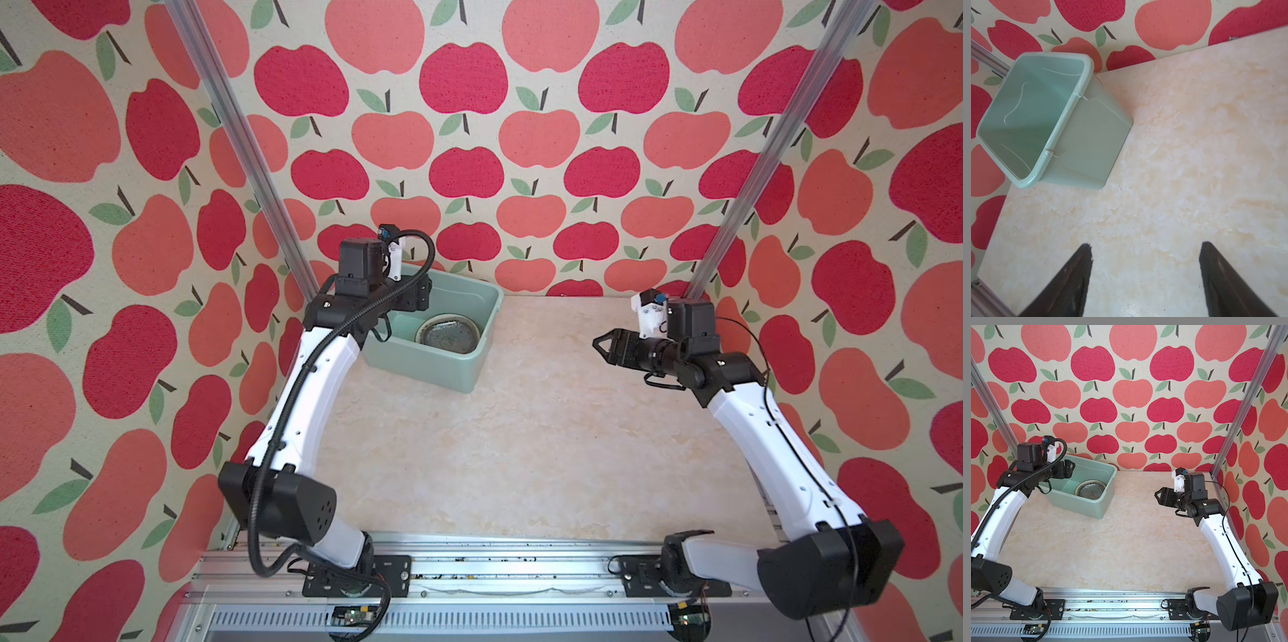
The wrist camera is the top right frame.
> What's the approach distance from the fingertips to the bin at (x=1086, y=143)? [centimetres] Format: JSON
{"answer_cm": 27}
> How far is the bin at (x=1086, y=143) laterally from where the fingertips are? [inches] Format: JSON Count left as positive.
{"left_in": 5}
